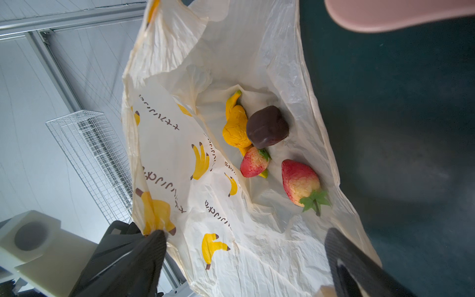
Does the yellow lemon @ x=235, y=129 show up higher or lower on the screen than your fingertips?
higher
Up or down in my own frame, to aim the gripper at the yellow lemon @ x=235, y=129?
down
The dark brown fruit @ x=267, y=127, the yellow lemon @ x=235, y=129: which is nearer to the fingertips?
the dark brown fruit
